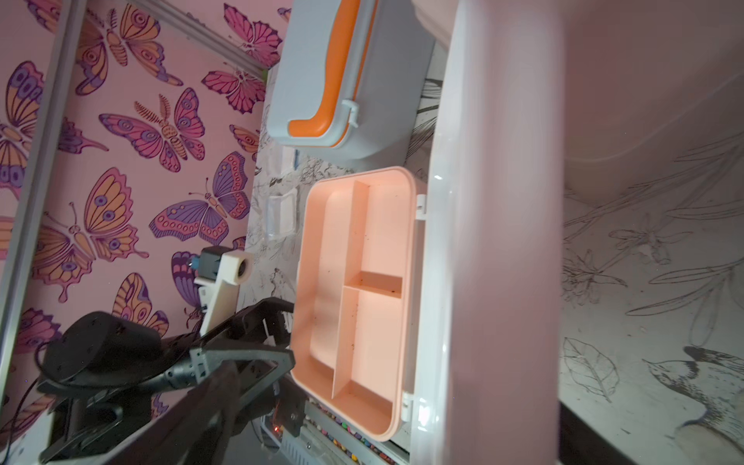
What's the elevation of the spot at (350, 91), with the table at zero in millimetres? 137 mm
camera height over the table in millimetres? 316 mm
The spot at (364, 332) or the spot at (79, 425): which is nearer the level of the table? the spot at (364, 332)
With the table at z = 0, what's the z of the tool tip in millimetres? 239 mm
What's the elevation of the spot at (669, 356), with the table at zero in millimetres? 0 mm
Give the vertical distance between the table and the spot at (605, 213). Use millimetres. 0 mm
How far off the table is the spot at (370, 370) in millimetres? 110 mm
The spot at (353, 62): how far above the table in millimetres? 140 mm
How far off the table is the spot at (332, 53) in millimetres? 153 mm
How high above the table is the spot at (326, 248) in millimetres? 108 mm
